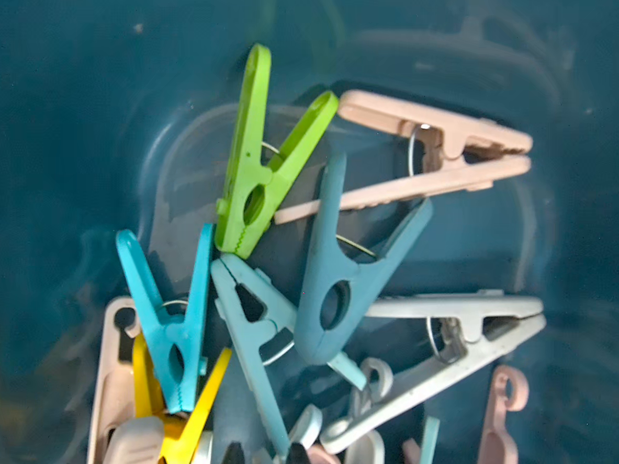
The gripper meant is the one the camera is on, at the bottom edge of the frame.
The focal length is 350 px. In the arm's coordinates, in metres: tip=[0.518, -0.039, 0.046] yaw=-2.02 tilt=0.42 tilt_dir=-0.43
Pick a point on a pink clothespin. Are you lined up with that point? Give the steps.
Pink clothespin: pixel (450, 133)
Where the gripper would land: (269, 463)
Error right in the image ≈ 0.052 m
Error up in the image ≈ 0.086 m
Image right, in the arm's axes = (cos(yaw), sin(yaw)) = (cos(-2.02), sin(-2.02)) = (-0.434, -0.901)
Image up, in the arm's axes = (-sin(yaw), cos(yaw)) = (0.901, -0.434)
Move = error right × image right + error up × image up = 0.052 × (-0.434, -0.901) + 0.086 × (0.901, -0.434) = (0.055, -0.084) m
Target = tip + move = (0.518, -0.039) + (0.055, -0.084) = (0.573, -0.123) m
Distance to move = √(0.055² + (-0.084)²) = 0.100 m
Lined up (within 0.02 m)? 0.100 ≥ 0.02, so no
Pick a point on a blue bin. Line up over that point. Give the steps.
Blue bin: pixel (440, 46)
Where the gripper would land: (269, 463)
Error right in the image ≈ 0.047 m
Error up in the image ≈ 0.108 m
Image right, in the arm's axes = (cos(yaw), sin(yaw)) = (cos(-2.02), sin(-2.02)) = (-0.434, -0.901)
Image up, in the arm's axes = (-sin(yaw), cos(yaw)) = (0.901, -0.434)
Move = error right × image right + error up × image up = 0.047 × (-0.434, -0.901) + 0.108 × (0.901, -0.434) = (0.077, -0.089) m
Target = tip + move = (0.518, -0.039) + (0.077, -0.089) = (0.595, -0.128) m
Distance to move = √(0.077² + (-0.089)²) = 0.118 m
Lined up before the move (within 0.02 m)? 0.118 ≥ 0.02, so no
